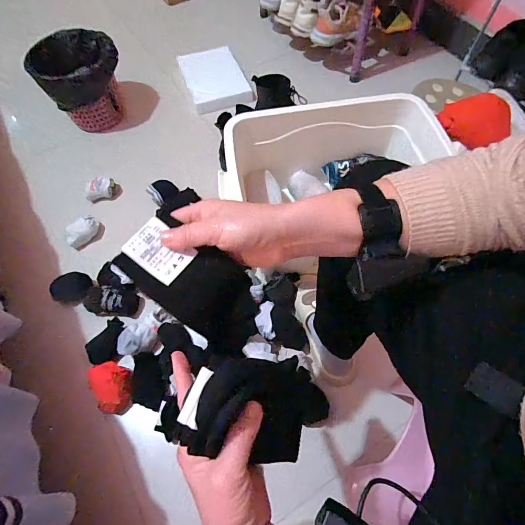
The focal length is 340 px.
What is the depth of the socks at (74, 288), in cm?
85.3
